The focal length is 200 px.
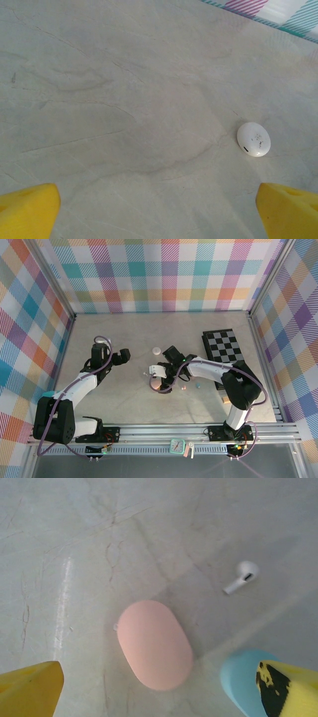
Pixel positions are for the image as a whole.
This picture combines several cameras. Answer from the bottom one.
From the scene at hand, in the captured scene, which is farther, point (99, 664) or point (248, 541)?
point (248, 541)

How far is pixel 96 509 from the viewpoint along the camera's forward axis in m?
0.168

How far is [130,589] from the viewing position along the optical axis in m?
0.155

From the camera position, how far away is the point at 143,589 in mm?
156

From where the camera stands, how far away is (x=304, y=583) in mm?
161

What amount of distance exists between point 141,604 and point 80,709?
3.40 inches

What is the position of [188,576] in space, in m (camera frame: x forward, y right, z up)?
(0.159, 0.026, 0.018)

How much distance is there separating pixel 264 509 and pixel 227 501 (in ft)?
0.112

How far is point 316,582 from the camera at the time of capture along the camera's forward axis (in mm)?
162

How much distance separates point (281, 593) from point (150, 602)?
0.351ft

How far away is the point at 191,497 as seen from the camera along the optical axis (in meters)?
0.173

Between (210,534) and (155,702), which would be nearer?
(155,702)

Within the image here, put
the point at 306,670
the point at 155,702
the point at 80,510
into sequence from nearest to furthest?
the point at 306,670
the point at 155,702
the point at 80,510

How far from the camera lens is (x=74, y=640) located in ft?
0.480

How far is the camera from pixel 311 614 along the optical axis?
0.157 metres

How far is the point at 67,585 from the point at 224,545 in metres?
0.134

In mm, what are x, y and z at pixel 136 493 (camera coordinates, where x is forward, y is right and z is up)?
(172, -18, 92)

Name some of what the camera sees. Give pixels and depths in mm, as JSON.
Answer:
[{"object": "light blue case", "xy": [241, 677], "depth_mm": 121}, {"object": "white earbud", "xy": [242, 575], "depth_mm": 151}, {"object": "pink case", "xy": [155, 645], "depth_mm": 148}]
